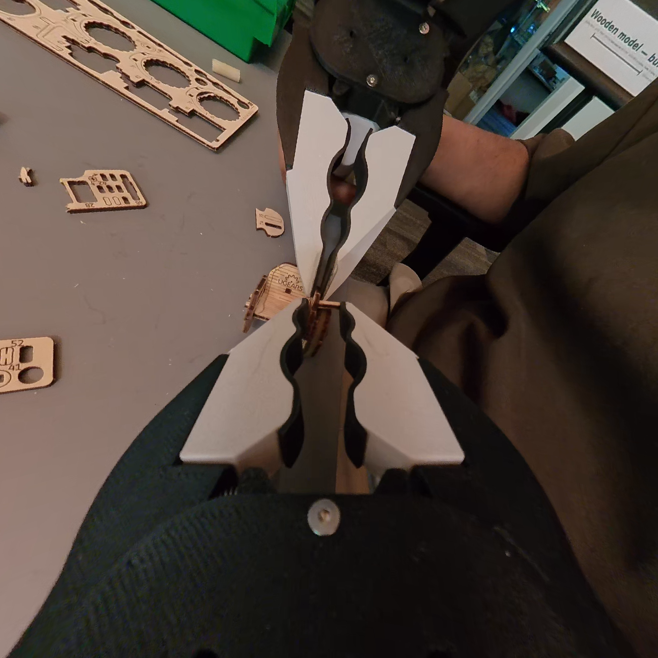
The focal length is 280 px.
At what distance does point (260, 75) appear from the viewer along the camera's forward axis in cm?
30.7

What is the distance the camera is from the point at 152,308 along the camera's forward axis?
147 millimetres

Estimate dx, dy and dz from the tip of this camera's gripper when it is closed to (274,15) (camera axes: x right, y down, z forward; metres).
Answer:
(-0.053, -0.289, 0.115)

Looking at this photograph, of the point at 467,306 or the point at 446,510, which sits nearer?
the point at 446,510

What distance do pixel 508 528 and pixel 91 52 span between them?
1.165 ft

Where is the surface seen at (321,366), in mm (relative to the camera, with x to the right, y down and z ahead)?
(-5, 24, 181)

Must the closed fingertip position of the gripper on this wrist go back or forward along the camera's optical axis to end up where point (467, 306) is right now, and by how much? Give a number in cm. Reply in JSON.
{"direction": "forward", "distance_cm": 10.7}

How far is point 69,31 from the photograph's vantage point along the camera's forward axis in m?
0.199

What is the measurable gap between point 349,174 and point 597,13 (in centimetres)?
63.8

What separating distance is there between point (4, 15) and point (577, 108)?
77.6cm

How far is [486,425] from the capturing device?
0.072 metres

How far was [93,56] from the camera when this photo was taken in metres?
0.204

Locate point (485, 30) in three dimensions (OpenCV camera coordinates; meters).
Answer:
(0.742, -1.419, 1.312)

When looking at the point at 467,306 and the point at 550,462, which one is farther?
the point at 467,306

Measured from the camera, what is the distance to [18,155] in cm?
14.8

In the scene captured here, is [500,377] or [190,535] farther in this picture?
[500,377]

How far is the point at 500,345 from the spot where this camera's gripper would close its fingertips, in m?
0.138

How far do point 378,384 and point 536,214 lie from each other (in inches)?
13.33

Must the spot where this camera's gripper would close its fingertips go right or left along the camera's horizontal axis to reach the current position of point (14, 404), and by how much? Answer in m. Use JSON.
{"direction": "left", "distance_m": 0.123}

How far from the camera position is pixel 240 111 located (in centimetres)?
24.8

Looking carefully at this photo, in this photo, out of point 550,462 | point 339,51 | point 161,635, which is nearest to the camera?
point 161,635

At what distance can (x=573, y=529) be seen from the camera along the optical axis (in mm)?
148

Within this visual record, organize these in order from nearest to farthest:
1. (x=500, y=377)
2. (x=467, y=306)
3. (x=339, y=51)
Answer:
(x=339, y=51), (x=500, y=377), (x=467, y=306)

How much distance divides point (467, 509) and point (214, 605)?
0.047 metres

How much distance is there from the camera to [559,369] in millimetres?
183

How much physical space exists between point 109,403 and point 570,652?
155mm

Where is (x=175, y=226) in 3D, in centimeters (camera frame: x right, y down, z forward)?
(-9.7, -6.5, 17.5)
